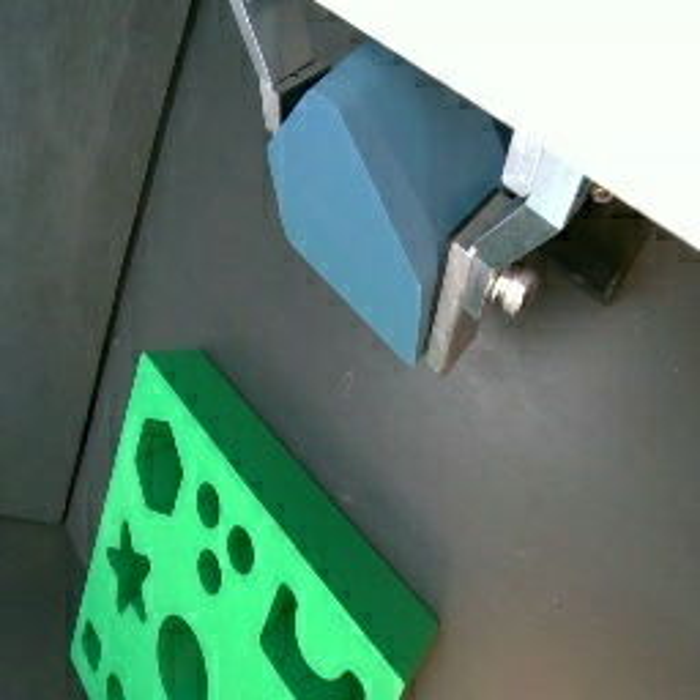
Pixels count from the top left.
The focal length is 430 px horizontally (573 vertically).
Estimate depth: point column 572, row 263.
0.163 metres
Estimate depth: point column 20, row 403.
0.407 metres
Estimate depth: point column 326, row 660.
0.221 metres
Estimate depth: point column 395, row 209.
0.122 metres
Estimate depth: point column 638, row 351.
0.188 metres
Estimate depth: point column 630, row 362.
0.190 metres
